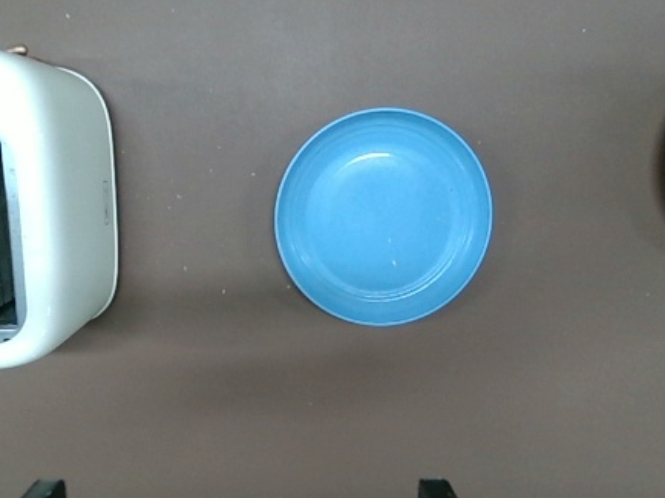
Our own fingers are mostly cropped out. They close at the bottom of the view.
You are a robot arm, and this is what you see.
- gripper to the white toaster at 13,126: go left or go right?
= left
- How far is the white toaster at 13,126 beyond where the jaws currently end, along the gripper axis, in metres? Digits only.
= 0.234
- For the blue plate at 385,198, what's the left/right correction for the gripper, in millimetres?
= 105 right
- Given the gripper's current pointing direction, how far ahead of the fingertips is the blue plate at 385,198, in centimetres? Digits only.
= 39.6
